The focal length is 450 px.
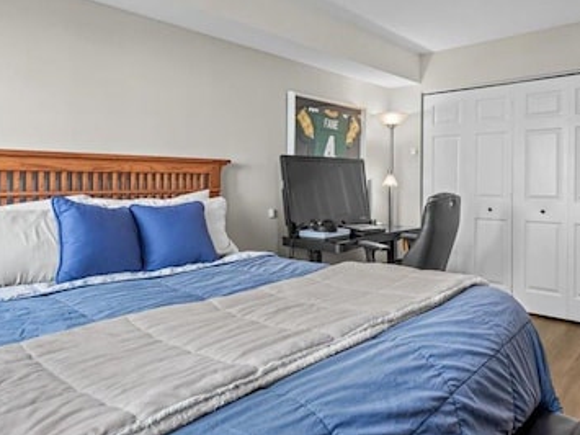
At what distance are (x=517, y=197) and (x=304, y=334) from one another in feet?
10.6

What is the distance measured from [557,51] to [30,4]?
3.71m

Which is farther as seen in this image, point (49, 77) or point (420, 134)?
point (420, 134)

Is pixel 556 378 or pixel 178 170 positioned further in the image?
pixel 178 170

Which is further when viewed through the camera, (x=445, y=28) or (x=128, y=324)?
(x=445, y=28)

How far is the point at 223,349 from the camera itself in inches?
48.4

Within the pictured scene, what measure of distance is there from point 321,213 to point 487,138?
172 cm

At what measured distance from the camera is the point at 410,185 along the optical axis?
4681 millimetres

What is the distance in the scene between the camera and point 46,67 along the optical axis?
266 centimetres

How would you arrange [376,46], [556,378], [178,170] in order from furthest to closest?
[376,46], [178,170], [556,378]

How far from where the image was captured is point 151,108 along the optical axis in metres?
3.09

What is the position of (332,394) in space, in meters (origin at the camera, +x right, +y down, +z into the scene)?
(0.10, 0.38, 0.98)

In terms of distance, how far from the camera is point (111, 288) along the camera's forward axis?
6.78 feet

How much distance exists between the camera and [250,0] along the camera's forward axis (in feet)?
9.59

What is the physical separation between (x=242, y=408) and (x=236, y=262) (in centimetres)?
167

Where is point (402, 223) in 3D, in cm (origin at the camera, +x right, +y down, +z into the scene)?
(125, 6, 478)

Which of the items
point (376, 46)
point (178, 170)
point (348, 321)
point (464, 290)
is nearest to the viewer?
point (348, 321)

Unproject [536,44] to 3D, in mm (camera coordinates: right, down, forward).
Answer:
(2135, -1489, 3533)

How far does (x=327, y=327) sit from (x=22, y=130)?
2114 millimetres

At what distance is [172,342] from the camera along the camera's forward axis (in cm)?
132

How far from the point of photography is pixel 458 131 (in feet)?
13.7

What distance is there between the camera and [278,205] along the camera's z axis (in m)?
3.86

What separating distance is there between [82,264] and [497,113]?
3493 mm
